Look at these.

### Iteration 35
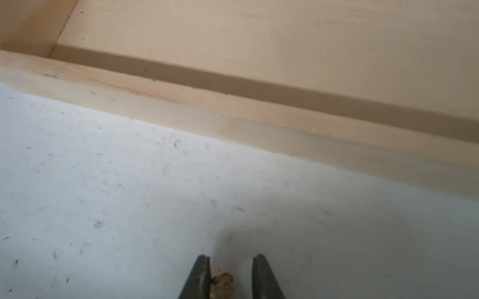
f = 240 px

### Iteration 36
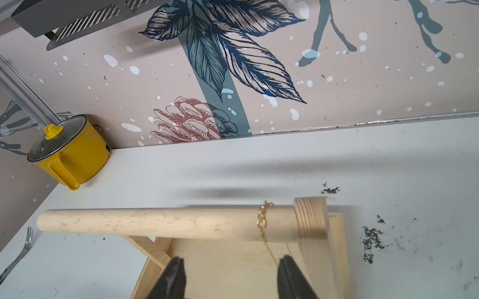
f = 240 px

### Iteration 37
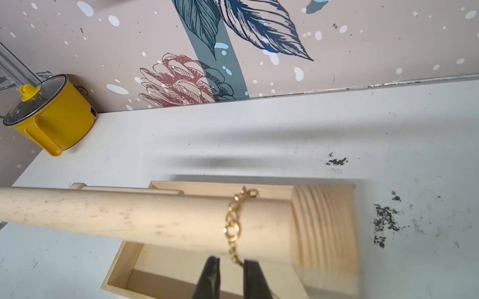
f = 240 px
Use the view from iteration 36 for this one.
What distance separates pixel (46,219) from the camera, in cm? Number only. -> 20.5
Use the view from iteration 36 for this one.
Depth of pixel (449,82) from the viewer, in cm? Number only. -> 42.4
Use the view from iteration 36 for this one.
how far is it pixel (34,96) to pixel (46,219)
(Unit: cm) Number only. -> 70.5
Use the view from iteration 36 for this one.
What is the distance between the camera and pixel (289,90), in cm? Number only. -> 51.1
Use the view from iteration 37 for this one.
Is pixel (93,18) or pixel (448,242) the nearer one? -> pixel (448,242)
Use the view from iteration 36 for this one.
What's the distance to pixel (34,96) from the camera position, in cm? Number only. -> 70.0
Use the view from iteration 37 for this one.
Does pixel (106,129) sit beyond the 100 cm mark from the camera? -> no
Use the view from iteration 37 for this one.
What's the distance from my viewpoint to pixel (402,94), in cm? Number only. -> 38.7
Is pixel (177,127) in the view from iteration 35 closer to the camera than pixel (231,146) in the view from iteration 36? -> yes
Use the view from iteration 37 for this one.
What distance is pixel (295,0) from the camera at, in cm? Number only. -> 37.1
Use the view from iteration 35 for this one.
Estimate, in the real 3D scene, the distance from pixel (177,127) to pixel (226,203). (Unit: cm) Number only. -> 4.2
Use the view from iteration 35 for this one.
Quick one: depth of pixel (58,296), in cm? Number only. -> 10.8
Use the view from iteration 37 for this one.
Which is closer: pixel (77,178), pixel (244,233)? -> pixel (244,233)
